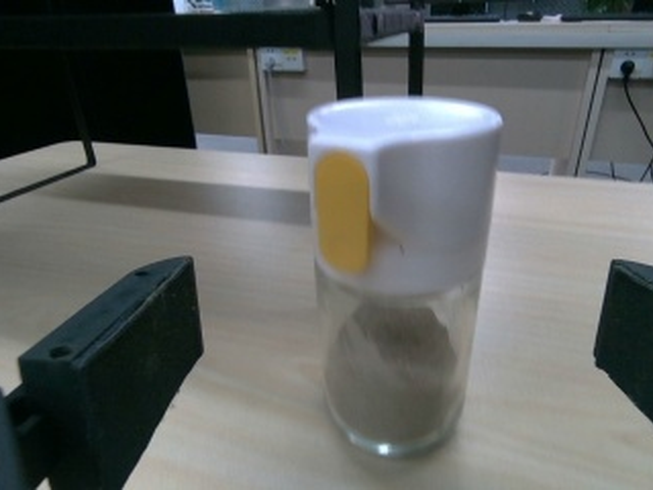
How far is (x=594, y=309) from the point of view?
0.23 metres

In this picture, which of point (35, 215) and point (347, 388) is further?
point (35, 215)

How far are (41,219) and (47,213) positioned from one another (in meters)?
0.01

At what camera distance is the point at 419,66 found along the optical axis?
1.491ft

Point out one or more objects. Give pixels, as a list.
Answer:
- small glass jar (396, 276)

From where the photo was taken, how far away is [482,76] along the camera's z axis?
1303 mm

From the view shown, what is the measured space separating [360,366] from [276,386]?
0.208 ft

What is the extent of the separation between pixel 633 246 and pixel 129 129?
3.872ft

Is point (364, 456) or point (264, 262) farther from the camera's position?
point (264, 262)

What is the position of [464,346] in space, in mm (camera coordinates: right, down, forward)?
(46, 34, 147)

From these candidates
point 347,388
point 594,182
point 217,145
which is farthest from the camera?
point 217,145

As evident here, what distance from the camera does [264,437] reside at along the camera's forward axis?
0.17 m

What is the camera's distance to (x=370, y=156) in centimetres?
10.1

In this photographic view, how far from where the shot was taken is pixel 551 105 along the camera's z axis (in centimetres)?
128.2

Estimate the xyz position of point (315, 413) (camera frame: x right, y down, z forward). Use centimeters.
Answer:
(-0.4, 6.8, 18.1)

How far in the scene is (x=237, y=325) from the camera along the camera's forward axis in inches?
9.13

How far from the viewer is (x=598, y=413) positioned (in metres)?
0.17

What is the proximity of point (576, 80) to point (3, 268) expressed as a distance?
55.44 inches
